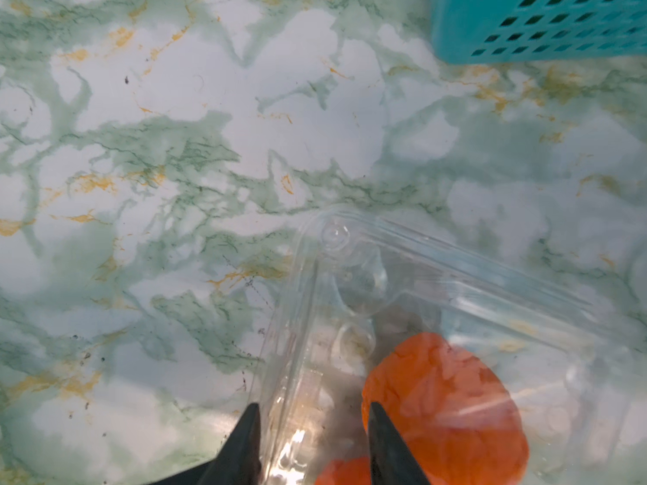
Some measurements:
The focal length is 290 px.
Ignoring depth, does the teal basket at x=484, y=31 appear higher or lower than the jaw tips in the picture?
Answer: higher
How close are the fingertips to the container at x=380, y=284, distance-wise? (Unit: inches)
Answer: 4.0
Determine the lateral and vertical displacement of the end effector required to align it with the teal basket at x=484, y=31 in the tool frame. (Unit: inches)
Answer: right 3.3, then up 4.5
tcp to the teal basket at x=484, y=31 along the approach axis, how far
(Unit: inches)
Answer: 4.2
